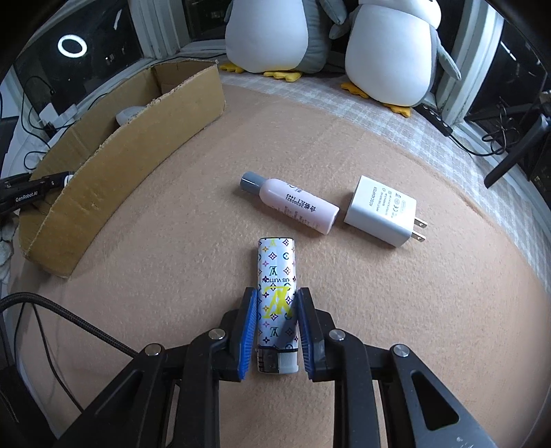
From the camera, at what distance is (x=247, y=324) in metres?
0.086

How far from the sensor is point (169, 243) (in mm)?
147

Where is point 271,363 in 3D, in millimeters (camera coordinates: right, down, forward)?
(-3, 69, 104)

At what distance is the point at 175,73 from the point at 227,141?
0.499 feet

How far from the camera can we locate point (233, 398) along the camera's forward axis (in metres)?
0.103

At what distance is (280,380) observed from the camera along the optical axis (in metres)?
0.108

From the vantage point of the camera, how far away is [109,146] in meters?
0.114

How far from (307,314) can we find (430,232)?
13.2cm

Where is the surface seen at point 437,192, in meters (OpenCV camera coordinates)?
(0.159, -0.046, 0.161)

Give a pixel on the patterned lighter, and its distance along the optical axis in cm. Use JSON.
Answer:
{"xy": [277, 293], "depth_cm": 11.6}

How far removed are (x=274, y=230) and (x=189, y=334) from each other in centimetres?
9.2

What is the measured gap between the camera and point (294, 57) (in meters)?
0.216

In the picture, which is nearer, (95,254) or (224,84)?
(95,254)

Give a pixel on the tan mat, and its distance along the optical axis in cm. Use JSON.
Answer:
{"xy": [413, 310], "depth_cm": 12.1}

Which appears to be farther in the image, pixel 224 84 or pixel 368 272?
pixel 224 84

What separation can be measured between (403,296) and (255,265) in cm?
10.5

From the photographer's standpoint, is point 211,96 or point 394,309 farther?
point 211,96

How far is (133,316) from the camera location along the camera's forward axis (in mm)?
124

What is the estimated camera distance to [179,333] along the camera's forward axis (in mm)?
120
